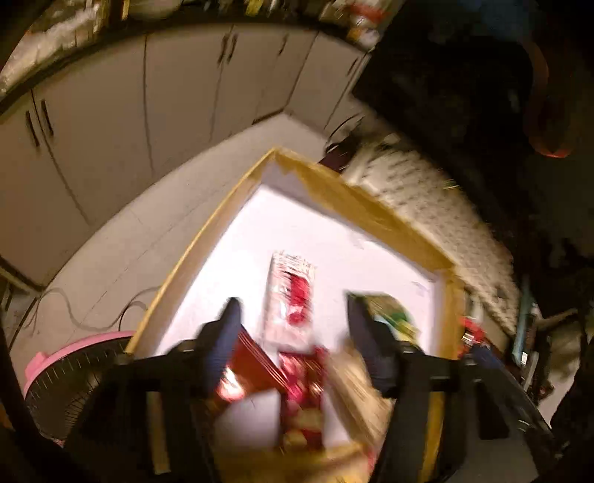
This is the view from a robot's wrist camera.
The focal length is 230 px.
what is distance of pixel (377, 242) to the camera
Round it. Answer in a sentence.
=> The distance between the camera and pixel (377, 242) comes out to 22 cm.
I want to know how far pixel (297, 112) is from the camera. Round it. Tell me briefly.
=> Pixel (297, 112) is at a depth of 146 cm.
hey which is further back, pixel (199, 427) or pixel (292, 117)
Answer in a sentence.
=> Between pixel (199, 427) and pixel (292, 117), the one lying at greater depth is pixel (292, 117).
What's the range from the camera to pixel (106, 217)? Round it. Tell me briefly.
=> The distance from the camera to pixel (106, 217) is 72 cm.
